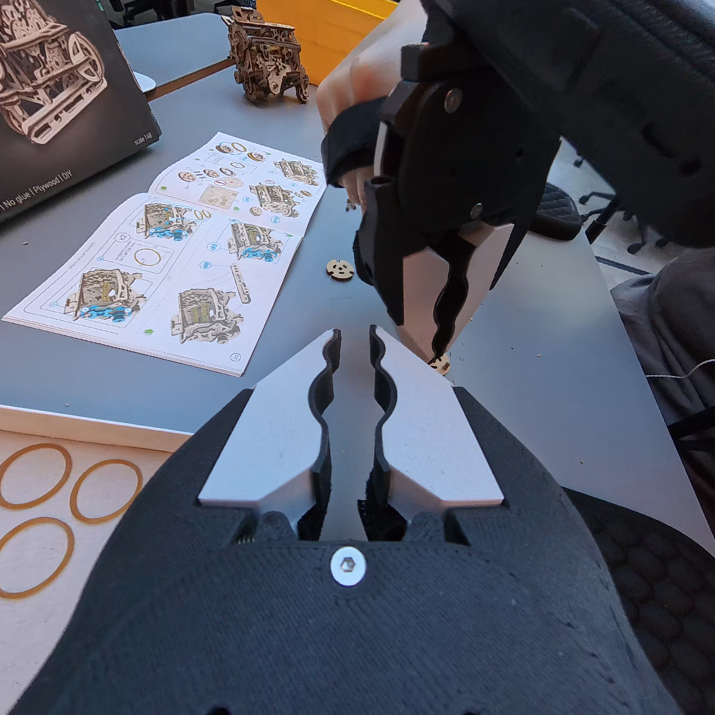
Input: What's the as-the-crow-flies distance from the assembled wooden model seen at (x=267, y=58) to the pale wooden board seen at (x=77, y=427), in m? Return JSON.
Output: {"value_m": 0.499}
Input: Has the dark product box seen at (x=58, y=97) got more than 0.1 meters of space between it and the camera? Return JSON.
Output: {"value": true}
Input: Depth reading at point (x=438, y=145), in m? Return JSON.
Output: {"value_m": 0.099}
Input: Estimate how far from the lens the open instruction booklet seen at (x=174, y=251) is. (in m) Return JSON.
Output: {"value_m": 0.230}
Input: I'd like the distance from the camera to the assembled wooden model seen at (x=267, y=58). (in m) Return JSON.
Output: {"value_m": 0.395}
